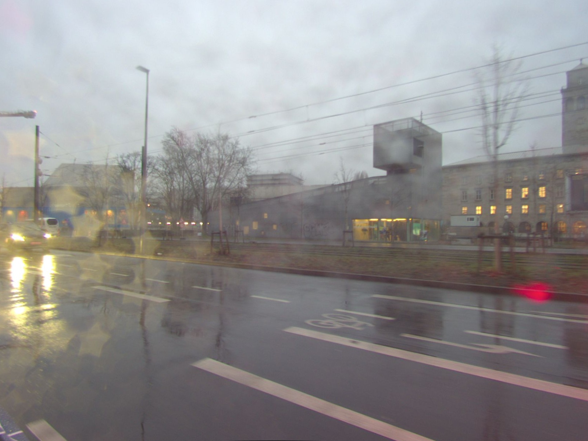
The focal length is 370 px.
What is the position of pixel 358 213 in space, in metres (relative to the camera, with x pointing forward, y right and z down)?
(44.99, 7.80, -0.82)

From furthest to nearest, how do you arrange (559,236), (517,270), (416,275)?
(559,236) → (517,270) → (416,275)

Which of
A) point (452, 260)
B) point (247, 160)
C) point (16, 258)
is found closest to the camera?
point (452, 260)

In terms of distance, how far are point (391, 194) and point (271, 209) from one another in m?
19.1

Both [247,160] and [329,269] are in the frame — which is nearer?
[329,269]

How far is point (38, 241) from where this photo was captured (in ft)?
66.8

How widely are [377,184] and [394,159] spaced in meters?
3.42

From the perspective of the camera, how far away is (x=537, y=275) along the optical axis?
29.2ft

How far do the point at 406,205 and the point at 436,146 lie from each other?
10.7m

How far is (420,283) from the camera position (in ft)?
28.1

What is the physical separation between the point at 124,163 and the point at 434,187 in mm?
56568

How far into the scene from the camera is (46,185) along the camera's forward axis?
27.6 meters

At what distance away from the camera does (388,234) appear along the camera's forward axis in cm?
3698

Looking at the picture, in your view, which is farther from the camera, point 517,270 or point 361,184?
point 361,184

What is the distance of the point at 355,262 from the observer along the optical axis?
42.9 ft

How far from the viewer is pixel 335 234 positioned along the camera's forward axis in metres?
47.0

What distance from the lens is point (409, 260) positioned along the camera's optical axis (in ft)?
44.3

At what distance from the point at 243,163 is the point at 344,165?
54430mm

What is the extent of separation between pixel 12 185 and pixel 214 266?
31958mm

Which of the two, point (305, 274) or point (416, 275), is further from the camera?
point (305, 274)

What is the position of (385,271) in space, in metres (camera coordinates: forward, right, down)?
(10.11, 2.48, 1.35)

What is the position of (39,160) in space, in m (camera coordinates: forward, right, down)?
(30.45, -21.82, -5.04)

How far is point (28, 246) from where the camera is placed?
20.0 m
